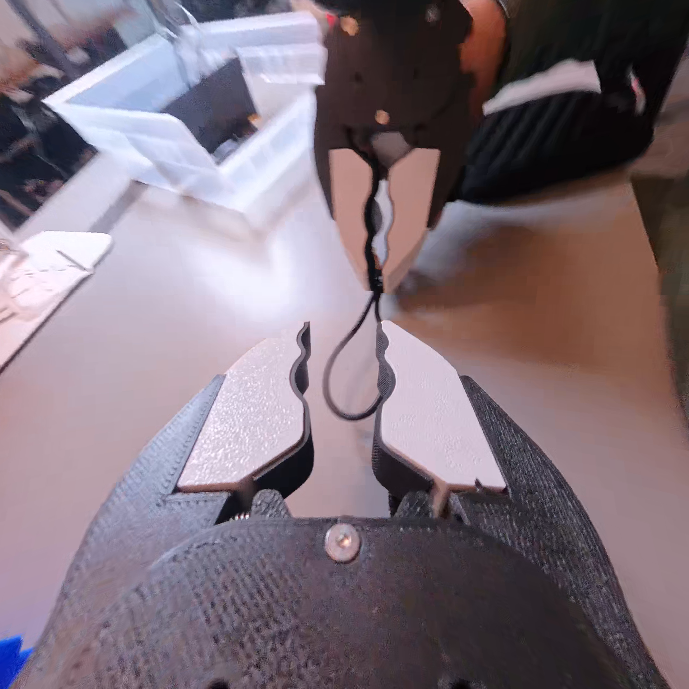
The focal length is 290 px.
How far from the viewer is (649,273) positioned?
0.201 metres

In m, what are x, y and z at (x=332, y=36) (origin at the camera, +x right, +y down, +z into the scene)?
(-0.006, -0.160, 0.150)

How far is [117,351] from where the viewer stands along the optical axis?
268 mm

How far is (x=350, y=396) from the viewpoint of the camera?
20.1cm

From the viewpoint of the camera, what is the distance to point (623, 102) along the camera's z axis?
0.265 metres

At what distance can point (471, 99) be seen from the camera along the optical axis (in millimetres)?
172

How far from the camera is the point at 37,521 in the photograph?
19.9 cm

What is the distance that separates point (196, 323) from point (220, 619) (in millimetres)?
261

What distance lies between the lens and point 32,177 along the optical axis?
60.81 inches

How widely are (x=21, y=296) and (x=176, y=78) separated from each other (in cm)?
40.1

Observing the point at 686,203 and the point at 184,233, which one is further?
the point at 184,233

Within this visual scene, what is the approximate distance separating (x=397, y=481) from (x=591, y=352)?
18.4 centimetres

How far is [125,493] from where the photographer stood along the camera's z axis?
60 millimetres

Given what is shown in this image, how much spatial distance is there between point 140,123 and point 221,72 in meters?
0.170

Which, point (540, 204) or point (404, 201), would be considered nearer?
point (404, 201)

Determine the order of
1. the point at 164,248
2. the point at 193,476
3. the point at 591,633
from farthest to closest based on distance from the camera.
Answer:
the point at 164,248 → the point at 193,476 → the point at 591,633

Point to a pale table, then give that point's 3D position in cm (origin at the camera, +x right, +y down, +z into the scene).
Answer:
(149, 373), at (-16.7, 2.4, 24.7)

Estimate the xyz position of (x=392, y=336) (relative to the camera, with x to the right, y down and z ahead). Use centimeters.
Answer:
(1.9, -0.3, 11.4)
